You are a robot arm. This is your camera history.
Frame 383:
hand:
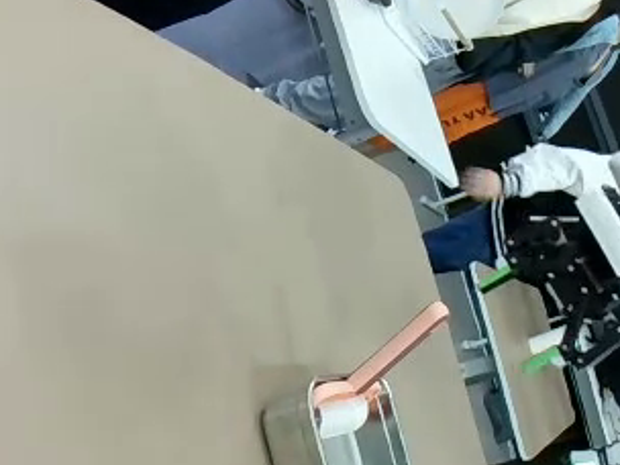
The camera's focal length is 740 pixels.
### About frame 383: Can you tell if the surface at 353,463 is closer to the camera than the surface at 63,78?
nope

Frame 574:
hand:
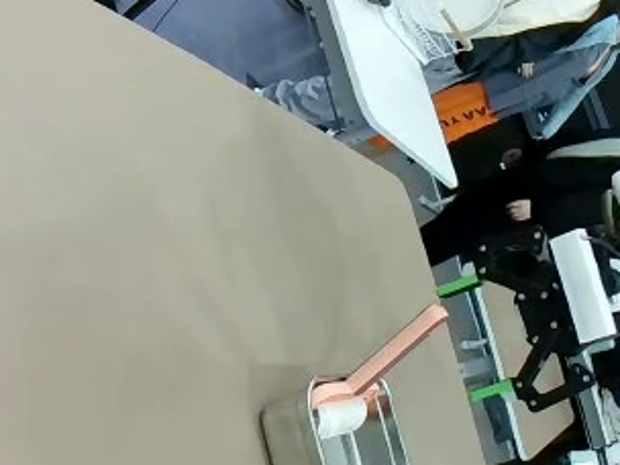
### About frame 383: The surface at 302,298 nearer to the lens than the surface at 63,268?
nope

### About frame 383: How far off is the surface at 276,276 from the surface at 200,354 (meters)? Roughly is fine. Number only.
0.17

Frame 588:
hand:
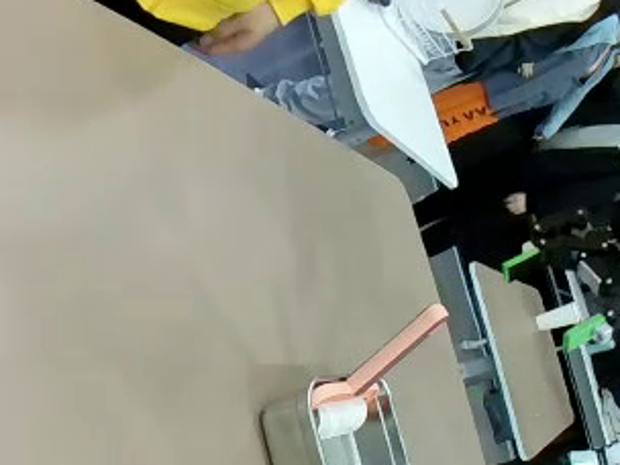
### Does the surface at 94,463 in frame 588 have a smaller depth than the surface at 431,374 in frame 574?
yep

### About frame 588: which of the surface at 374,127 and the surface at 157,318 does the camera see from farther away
surface at 374,127

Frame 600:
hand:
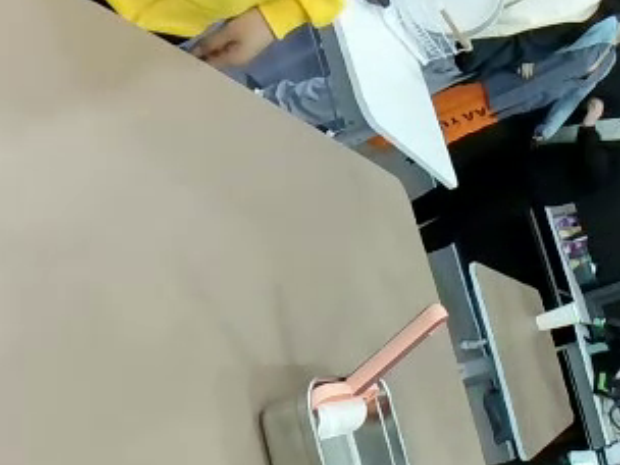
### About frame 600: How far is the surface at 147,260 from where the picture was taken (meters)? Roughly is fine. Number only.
0.55

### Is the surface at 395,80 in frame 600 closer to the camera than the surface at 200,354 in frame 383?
nope

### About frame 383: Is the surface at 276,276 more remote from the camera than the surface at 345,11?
nope

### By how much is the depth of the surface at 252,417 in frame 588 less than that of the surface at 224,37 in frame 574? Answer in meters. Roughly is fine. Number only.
2.45

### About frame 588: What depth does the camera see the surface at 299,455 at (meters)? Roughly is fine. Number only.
0.58

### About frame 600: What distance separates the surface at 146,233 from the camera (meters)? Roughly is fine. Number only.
0.56

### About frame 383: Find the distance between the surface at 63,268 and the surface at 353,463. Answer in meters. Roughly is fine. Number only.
0.39

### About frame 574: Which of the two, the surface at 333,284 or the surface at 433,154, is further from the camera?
surface at 433,154

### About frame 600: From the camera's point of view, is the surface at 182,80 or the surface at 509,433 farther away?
surface at 509,433

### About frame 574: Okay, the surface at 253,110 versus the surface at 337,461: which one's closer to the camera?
surface at 337,461

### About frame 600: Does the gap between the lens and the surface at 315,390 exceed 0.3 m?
yep

